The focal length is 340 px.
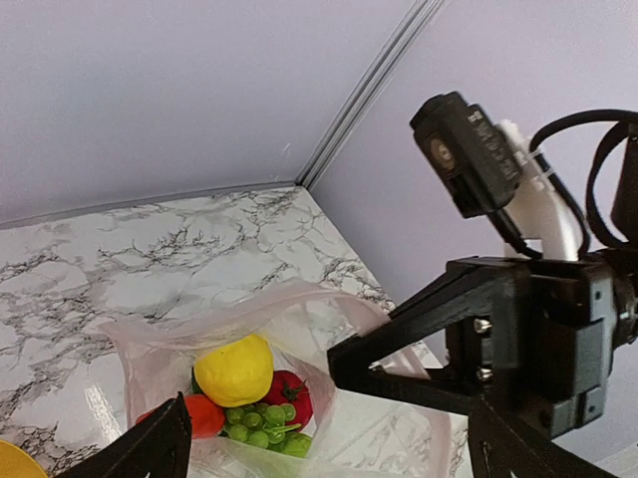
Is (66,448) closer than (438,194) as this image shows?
Yes

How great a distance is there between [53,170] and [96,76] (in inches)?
5.86

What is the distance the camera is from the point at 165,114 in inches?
16.44

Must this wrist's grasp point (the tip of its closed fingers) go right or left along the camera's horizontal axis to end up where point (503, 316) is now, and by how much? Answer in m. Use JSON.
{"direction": "right", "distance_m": 0.069}

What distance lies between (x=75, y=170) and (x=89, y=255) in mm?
123

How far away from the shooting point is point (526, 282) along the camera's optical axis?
0.383 feet

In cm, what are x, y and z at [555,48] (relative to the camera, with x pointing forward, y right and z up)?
(39.6, 37.7, 32.3)

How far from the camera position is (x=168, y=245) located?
1.534 feet

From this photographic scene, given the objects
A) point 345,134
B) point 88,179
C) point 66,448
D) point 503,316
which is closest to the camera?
point 503,316

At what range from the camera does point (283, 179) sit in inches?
29.42

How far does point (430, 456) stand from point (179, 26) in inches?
27.70

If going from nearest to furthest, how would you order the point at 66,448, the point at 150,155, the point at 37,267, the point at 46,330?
the point at 66,448
the point at 46,330
the point at 37,267
the point at 150,155

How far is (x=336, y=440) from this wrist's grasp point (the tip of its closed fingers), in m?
0.37

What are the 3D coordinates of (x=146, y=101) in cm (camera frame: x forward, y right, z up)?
(38.0, -24.1, 19.4)

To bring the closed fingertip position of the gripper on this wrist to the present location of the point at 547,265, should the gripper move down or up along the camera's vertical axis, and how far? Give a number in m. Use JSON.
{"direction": "up", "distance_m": 0.045}

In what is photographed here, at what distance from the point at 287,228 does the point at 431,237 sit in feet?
0.90

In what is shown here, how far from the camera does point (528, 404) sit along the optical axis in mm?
107

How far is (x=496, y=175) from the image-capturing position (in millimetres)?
121

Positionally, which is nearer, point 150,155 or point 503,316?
point 503,316

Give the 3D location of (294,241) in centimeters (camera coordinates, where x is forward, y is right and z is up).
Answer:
(62.0, -5.7, 0.7)

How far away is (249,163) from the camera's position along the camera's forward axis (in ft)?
2.06

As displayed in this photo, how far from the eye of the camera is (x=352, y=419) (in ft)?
1.42

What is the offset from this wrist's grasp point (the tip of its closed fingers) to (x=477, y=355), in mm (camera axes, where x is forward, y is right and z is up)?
(32, 62, 8)

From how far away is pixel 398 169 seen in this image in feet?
2.11

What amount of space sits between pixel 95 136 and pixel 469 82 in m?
0.60

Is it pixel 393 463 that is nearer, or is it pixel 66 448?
pixel 66 448

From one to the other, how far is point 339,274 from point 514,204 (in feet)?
1.63
